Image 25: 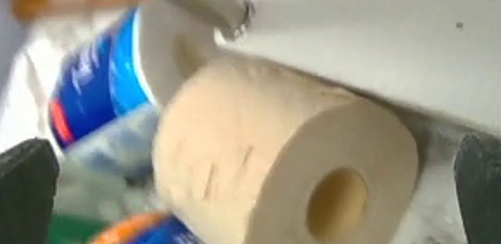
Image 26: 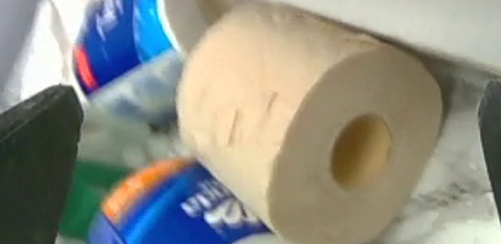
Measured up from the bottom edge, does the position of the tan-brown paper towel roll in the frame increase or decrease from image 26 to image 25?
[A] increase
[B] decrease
B

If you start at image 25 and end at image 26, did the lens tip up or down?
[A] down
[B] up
A

